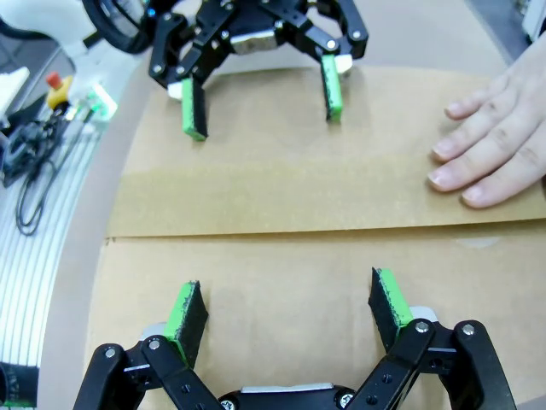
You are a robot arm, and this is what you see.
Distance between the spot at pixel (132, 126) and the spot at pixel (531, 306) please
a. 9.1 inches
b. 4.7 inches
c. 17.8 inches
c
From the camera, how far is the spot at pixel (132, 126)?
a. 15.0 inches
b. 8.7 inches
a
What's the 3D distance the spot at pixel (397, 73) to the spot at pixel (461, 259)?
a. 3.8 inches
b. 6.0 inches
b
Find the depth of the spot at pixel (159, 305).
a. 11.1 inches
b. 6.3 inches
b
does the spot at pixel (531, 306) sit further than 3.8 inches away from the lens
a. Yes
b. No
a
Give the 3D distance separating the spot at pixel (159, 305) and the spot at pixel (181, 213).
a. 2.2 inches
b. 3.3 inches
a
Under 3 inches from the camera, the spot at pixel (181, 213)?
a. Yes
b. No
b
